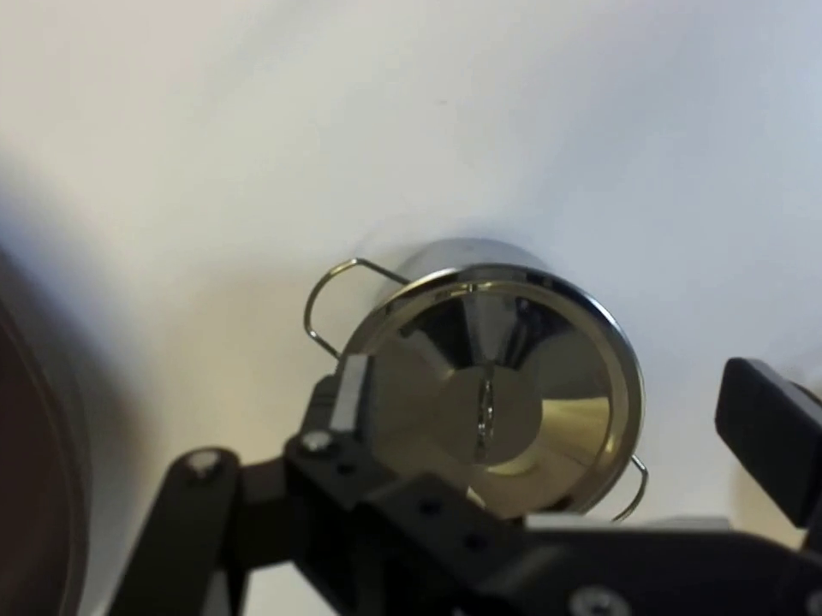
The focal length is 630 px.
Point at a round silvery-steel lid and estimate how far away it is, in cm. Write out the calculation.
Location: (508, 413)
Edge pixels: (361, 325), (636, 442)
Apparent size = √((636 − 361)² + (442 − 325)²) = 299 px
Physical size ≈ 9.3 cm
Distance = focal length × physical size ÷ apparent size = 630 × 9.3 ÷ 299 = 19.6 cm
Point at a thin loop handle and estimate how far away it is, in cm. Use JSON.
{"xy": [355, 262], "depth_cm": 25.3}
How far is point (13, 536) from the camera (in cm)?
29.5
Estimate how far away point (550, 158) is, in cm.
24.1
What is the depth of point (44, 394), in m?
0.217
